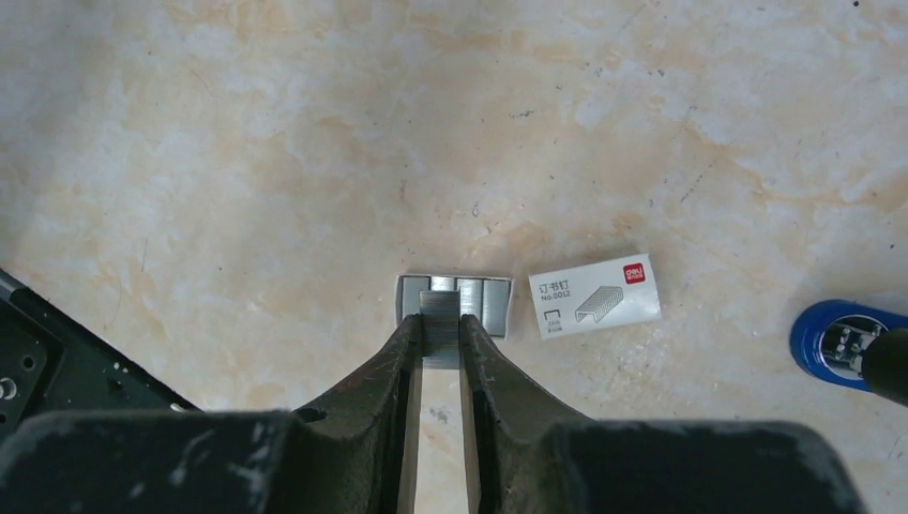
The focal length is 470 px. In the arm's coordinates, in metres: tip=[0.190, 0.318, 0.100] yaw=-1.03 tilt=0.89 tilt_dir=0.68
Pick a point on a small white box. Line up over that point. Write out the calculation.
Small white box: pixel (594, 297)
Where the gripper would land: (442, 323)
Error right in the image ≈ 0.056 m
Error up in the image ≈ 0.005 m
Image right, in the arm's axes = (cos(yaw), sin(yaw)) = (cos(-1.03), sin(-1.03)) = (0.515, -0.857)
Image up, in the arm's axes = (-sin(yaw), cos(yaw)) = (0.857, 0.515)
Move = error right * image right + error up * image up = 0.056 * (0.515, -0.857) + 0.005 * (0.857, 0.515) = (0.033, -0.045) m
New position = tip + move = (0.190, 0.318) + (0.033, -0.045) = (0.223, 0.273) m
Distance to move = sqrt(0.033^2 + (-0.045)^2) = 0.056 m
Already lined up (within 0.02 m)? 0.056 >= 0.02, so no
